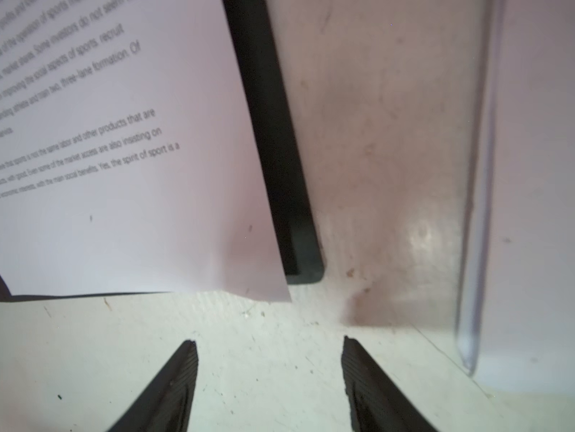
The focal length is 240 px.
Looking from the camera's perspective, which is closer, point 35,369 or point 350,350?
point 350,350

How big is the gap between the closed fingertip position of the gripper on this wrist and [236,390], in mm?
76

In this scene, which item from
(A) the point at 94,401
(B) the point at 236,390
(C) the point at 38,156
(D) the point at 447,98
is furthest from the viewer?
(A) the point at 94,401

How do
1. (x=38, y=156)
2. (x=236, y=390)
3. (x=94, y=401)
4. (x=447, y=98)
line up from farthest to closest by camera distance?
(x=94, y=401), (x=236, y=390), (x=38, y=156), (x=447, y=98)

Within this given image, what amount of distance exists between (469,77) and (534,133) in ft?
0.073

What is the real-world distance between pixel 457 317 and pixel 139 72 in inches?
5.62

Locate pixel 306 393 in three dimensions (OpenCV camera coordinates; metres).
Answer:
(0.010, 0.090, 0.132)

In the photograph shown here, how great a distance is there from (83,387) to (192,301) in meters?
0.177

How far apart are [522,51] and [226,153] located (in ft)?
0.276

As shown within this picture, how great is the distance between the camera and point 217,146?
85 millimetres

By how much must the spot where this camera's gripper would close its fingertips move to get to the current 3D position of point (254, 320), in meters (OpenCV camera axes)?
(-0.007, -0.001, 0.026)

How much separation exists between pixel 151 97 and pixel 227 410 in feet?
0.580

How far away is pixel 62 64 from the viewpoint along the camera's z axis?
0.278ft

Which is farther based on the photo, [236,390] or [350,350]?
[236,390]

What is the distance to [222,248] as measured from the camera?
0.337 ft

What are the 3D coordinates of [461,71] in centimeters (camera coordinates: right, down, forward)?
(4.6, -3.6, 6.8)

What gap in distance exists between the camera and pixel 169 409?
6.7 cm

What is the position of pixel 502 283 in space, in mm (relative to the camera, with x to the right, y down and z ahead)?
(71, 21, 88)

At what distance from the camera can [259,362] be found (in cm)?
13.2

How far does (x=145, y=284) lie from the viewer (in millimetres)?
124

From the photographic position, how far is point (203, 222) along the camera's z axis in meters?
0.100

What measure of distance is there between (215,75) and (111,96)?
0.146 ft

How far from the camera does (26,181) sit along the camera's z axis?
0.368 ft

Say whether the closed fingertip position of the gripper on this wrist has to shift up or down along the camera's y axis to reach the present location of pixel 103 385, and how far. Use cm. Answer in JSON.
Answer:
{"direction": "down", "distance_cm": 8.1}

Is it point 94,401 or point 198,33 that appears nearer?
point 198,33

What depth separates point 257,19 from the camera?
7.0 cm

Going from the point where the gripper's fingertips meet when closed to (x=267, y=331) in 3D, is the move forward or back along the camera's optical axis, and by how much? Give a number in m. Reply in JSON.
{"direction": "forward", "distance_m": 0.027}
